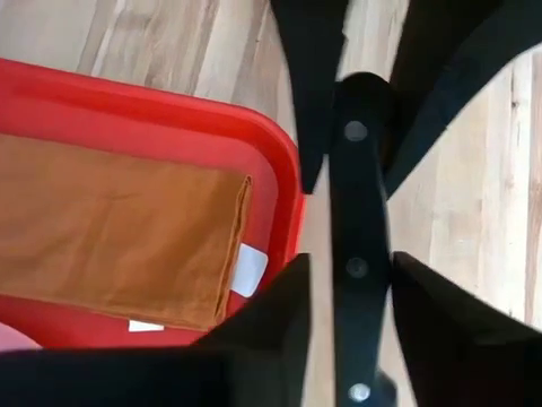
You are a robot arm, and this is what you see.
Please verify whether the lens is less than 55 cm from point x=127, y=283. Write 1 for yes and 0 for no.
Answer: 1
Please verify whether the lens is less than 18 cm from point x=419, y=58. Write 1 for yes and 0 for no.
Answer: 1
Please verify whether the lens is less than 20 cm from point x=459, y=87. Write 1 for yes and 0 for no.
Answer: 1
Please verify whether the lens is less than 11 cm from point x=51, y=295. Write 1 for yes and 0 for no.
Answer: 0
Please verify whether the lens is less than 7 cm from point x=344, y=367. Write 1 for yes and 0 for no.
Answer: 0
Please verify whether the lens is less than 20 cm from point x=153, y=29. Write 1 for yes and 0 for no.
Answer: 0
